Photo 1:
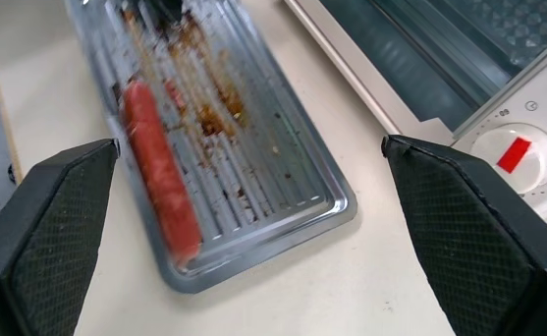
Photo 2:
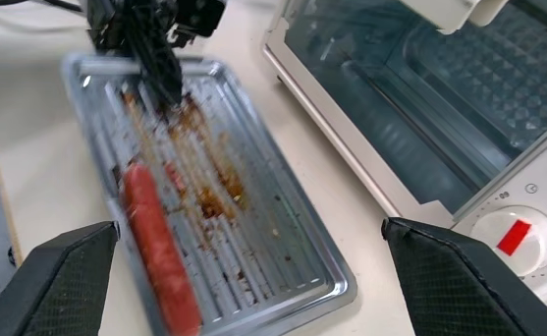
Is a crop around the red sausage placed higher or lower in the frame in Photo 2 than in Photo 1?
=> lower
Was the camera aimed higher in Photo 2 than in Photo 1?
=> yes
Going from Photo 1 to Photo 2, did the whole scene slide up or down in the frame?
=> down
